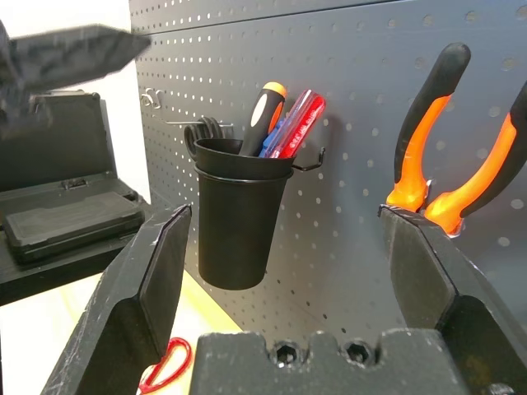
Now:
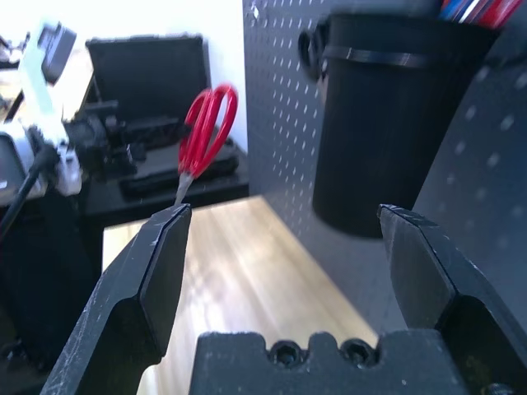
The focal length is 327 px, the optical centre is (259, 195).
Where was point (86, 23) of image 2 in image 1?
out of view
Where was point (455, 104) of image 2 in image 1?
[280, 200]
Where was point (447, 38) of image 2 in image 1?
[264, 168]
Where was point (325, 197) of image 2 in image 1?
[209, 264]
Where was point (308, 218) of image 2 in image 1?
hidden
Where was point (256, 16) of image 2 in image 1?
[150, 100]
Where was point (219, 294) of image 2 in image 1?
hidden
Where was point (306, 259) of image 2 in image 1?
[212, 306]
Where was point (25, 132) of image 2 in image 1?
out of view
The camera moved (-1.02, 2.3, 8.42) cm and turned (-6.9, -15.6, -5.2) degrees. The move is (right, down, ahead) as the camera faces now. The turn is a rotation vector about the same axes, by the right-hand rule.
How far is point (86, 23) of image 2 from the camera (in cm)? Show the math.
In image 1: out of view, so can't triangulate
Depth by eye ≈ 130.8 cm
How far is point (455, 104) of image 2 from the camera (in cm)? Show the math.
In image 1: (280, 200)
Lens distortion: small
Corrected for the turn = (280, 200) rotated by (6.9, 15.6, 5.2) degrees = (375, 166)
Disparity in x = 375 - 455 = -80 px
Pixels from centre = 375 - 259 = 116 px
Depth = (focal length * move right - pixels from centre * move ahead) / disparity = (327 * (-1.02) - 116 * 8.42) / (-80) = (-333.54 - 976.72) / (-80) = -1310.26 / (-80) = 16.4 cm
